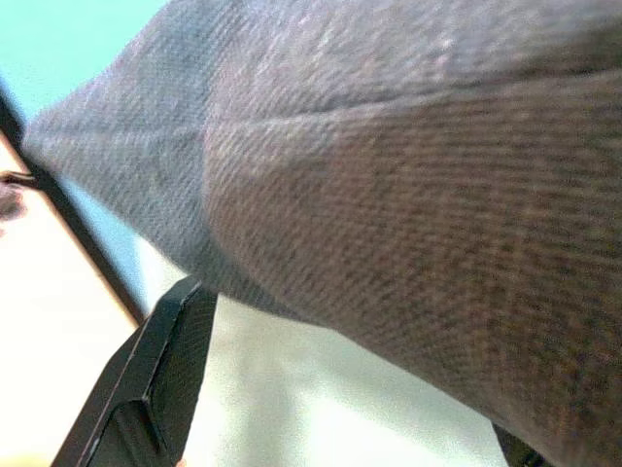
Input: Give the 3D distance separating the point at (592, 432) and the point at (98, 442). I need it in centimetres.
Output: 7.4
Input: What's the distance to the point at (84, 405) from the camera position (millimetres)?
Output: 66
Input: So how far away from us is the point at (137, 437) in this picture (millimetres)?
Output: 71
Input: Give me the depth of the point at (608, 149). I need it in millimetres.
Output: 65
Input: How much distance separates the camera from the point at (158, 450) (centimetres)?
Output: 8.0
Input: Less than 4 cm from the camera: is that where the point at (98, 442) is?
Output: no
